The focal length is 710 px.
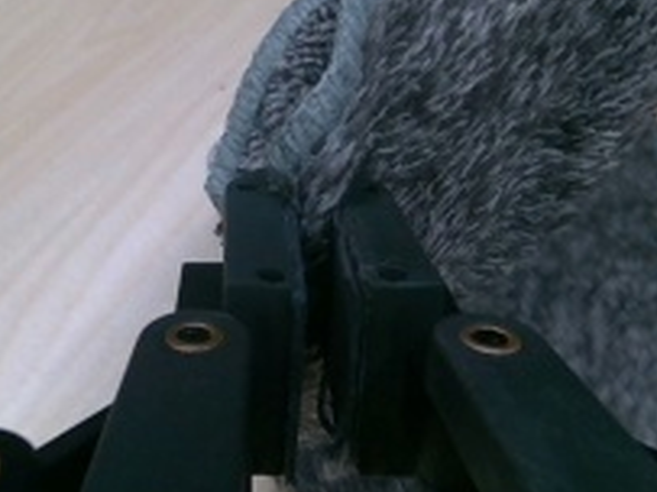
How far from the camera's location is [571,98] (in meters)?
0.15

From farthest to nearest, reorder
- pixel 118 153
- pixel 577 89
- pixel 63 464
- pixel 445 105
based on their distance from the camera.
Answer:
pixel 118 153 → pixel 577 89 → pixel 445 105 → pixel 63 464

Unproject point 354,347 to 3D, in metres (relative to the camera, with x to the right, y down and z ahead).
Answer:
(0.003, 0.011, 0.080)

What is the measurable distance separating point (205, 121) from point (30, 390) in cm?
10.9

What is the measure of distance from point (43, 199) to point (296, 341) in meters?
0.18

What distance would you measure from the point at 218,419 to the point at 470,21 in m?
0.09

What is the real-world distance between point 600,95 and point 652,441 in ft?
0.31

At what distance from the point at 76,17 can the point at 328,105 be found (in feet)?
0.73

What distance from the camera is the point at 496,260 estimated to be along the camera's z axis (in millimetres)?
164

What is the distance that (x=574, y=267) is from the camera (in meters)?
0.22

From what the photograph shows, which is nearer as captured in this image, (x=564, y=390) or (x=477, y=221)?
(x=564, y=390)

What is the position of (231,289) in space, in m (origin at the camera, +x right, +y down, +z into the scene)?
(-0.011, 0.005, 0.079)

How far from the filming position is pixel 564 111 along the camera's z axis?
0.15 metres

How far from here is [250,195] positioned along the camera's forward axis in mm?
96

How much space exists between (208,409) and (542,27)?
0.11 m

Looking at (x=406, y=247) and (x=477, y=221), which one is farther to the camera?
(x=477, y=221)

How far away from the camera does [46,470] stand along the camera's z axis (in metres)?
0.06

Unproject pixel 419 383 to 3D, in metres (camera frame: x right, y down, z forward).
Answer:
(0.010, 0.015, 0.081)

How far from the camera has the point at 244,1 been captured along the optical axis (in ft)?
0.92

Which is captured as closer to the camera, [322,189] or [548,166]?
[322,189]

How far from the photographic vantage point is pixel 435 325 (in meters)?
0.08

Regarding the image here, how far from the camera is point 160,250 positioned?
0.736 feet

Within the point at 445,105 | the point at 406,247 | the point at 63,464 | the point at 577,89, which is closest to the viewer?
the point at 63,464
